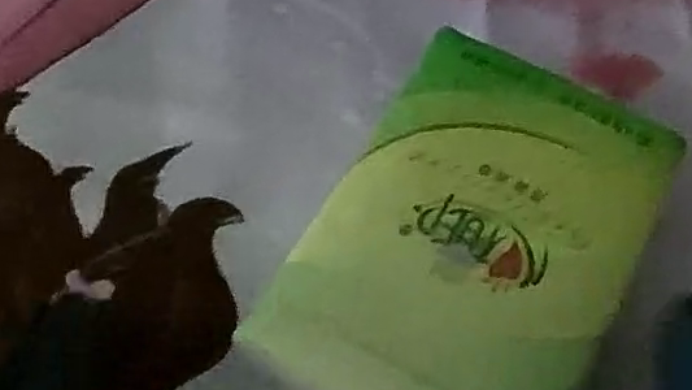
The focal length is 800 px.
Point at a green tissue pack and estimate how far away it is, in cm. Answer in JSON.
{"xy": [449, 295], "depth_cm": 10.7}
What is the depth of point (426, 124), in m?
0.122
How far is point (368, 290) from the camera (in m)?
0.107
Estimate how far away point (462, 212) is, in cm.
11.4
